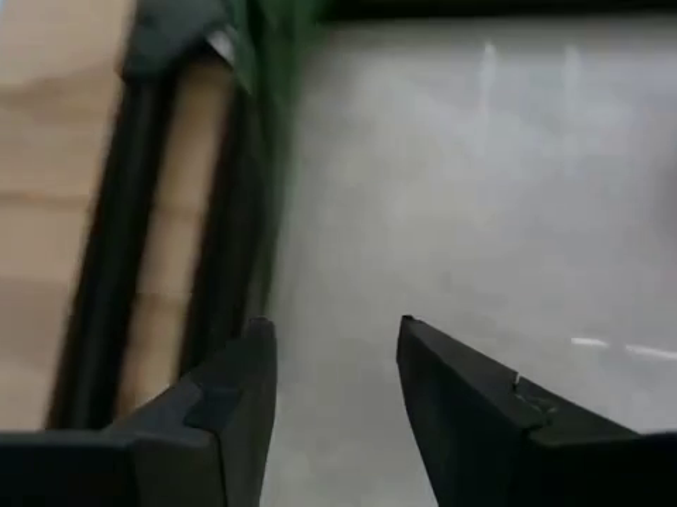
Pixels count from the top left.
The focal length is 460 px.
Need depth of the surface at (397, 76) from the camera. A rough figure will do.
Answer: 9 in.
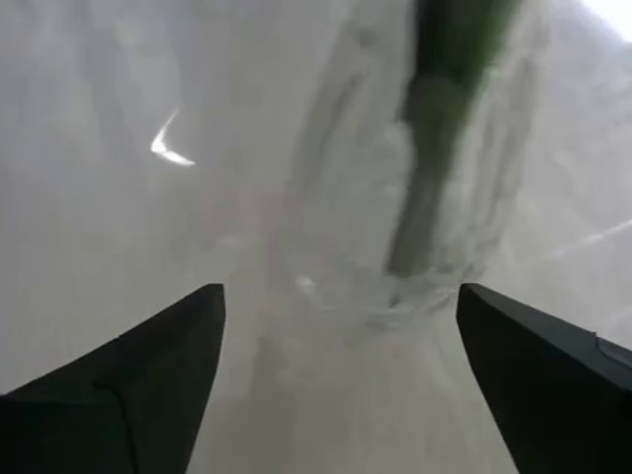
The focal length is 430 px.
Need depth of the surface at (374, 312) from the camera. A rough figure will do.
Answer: 6 in.
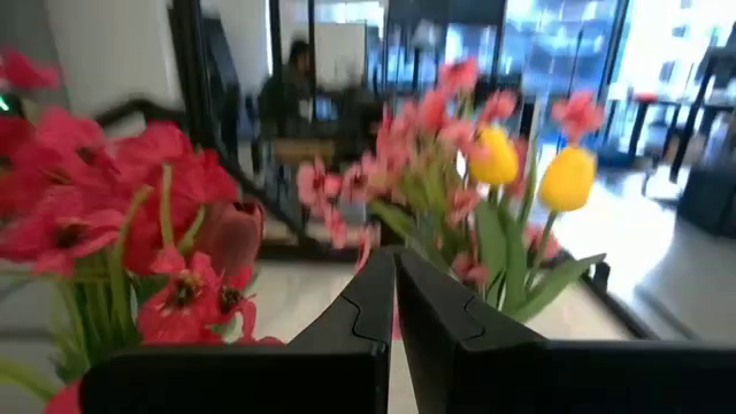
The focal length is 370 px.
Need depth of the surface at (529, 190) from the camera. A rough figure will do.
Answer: 11 in.
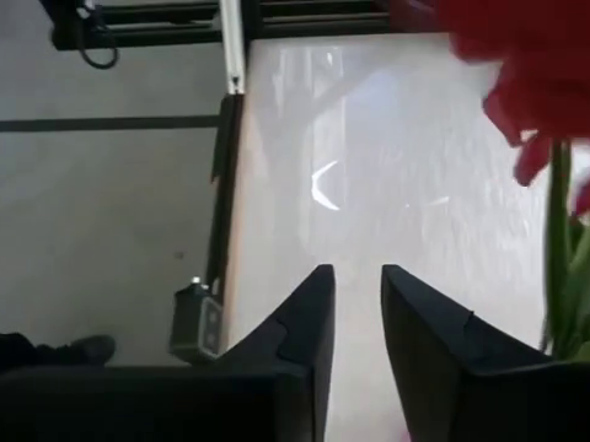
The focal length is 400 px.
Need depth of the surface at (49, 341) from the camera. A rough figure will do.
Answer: 49 in.
